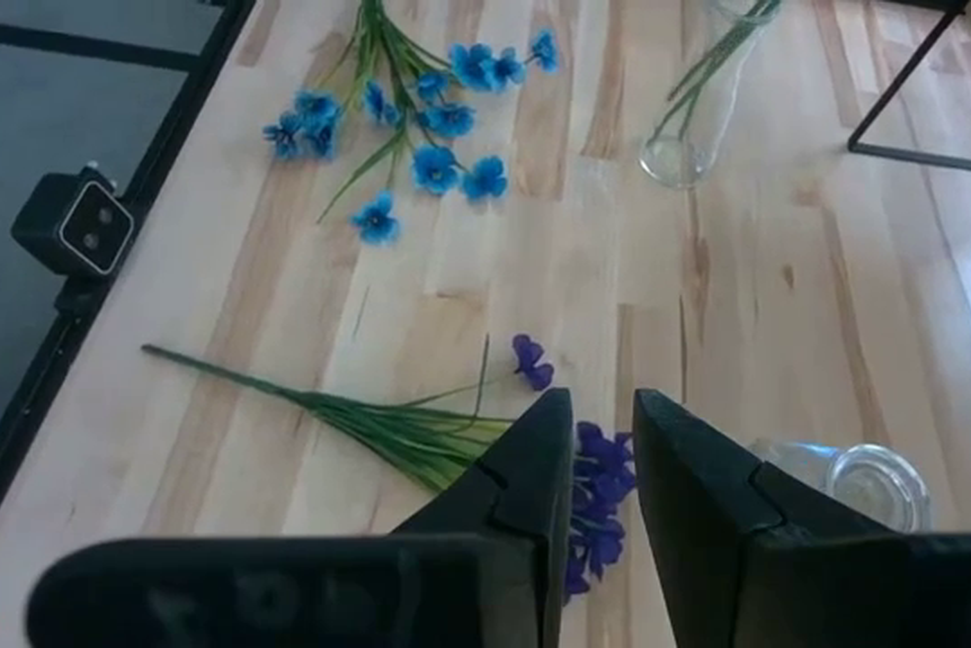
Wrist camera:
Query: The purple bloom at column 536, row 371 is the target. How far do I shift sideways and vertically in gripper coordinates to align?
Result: 2.5cm left, then 10.1cm down
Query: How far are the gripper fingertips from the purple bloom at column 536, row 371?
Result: Approx. 25.4cm
